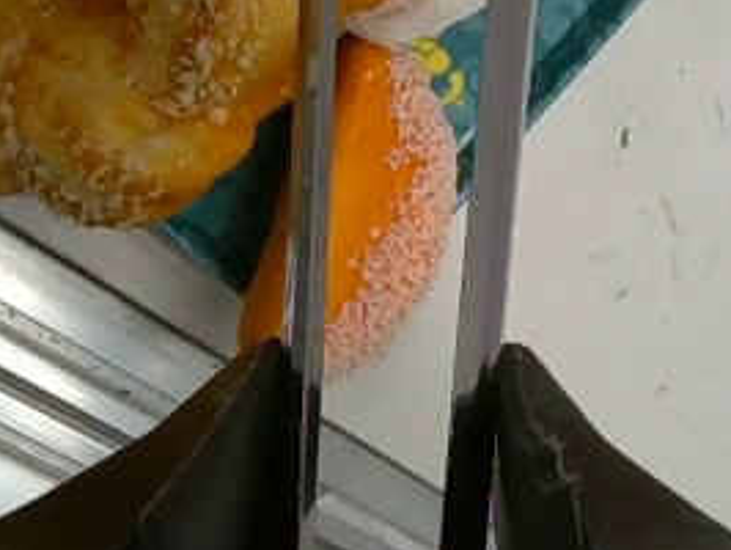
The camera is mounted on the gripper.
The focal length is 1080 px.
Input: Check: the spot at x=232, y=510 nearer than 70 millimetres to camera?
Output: Nope.
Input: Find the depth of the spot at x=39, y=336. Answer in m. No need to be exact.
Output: 0.36 metres from the camera.
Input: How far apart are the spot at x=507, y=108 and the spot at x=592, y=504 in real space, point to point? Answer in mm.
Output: About 71 millimetres apart.
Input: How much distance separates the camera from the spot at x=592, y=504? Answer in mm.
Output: It's roughly 90 millimetres from the lens.
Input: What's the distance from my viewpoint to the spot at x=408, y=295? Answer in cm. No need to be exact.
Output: It's roughly 32 centimetres from the lens.
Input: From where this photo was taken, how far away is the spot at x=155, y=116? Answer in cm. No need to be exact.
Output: The camera is 25 centimetres from the spot at x=155, y=116.
